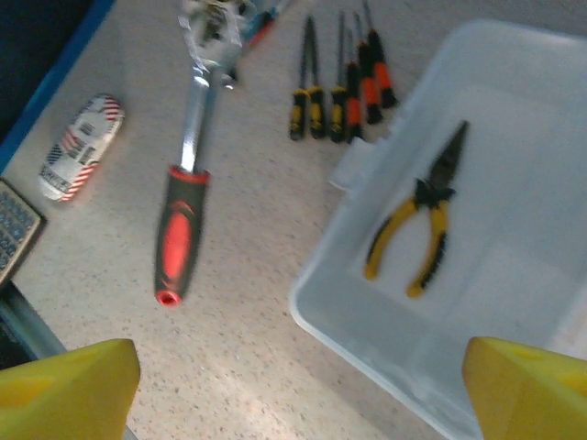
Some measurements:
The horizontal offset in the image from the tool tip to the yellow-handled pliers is 11.5 cm to the right.
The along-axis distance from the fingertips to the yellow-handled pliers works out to 21.5 cm.
